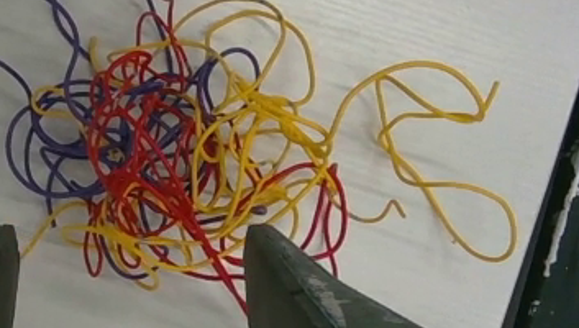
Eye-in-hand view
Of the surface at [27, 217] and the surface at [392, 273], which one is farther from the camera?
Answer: the surface at [392, 273]
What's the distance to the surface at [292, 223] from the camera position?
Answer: 300 mm
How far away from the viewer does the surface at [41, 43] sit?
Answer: 267 mm
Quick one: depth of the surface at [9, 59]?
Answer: 264 mm
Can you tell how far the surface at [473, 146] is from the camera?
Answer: 323 mm
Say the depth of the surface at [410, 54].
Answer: 313 mm
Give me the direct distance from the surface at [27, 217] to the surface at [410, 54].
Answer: 173 mm
